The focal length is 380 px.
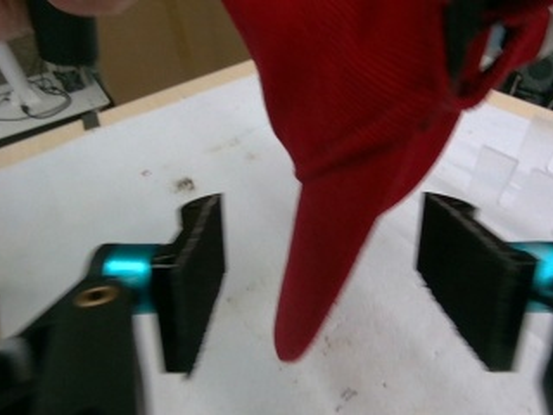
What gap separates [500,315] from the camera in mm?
73

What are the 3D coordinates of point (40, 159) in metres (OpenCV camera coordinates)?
(-0.267, -0.054, 0.428)

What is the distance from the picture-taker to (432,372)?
21.3 centimetres

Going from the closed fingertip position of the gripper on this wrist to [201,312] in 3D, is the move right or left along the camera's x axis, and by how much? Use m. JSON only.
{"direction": "left", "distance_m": 0.028}

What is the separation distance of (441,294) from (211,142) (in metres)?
0.35

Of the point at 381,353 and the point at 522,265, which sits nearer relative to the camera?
the point at 522,265

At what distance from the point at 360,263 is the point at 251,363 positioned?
105 mm

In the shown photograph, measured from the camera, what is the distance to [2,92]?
7.191 feet

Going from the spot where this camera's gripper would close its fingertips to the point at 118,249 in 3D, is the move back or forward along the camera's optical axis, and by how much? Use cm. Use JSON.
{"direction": "back", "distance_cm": 2.8}

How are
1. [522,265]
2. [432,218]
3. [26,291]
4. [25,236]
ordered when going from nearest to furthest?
[522,265]
[432,218]
[26,291]
[25,236]

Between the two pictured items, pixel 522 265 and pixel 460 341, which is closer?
pixel 522 265

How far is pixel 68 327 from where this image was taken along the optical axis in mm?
60

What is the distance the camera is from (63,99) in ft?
6.63

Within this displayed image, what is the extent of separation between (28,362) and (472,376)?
222mm

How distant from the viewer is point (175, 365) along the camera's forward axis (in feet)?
0.26

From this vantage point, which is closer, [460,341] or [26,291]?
[460,341]

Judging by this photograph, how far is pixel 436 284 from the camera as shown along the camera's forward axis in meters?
0.10

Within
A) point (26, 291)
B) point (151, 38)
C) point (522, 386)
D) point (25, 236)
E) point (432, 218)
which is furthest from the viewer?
point (151, 38)

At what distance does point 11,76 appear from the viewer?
196.6 cm

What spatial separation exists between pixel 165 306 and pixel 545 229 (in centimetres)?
26.2

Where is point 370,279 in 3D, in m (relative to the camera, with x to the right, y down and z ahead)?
(0.067, 0.050, 0.264)

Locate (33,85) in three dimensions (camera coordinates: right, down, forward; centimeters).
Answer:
(-138.5, -69.7, 215.4)

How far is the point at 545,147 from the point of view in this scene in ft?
0.93

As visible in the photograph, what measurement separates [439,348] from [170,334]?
196mm

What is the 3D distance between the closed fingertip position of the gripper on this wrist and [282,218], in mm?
206

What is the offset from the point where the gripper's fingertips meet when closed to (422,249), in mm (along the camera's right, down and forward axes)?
(34, 7, 2)
